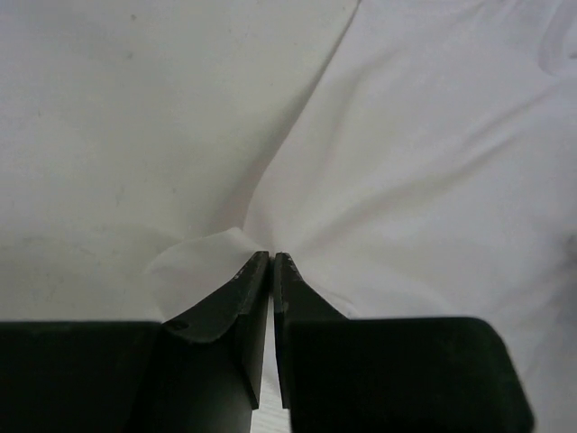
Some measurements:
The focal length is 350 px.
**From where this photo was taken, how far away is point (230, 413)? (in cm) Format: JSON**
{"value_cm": 6.3}

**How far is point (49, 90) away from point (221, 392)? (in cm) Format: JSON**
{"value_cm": 22.0}

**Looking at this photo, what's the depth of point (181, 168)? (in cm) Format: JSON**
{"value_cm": 22.2}

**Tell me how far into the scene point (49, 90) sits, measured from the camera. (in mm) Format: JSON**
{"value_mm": 203}

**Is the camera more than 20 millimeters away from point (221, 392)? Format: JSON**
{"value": true}

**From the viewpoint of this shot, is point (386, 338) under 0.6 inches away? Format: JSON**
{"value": false}

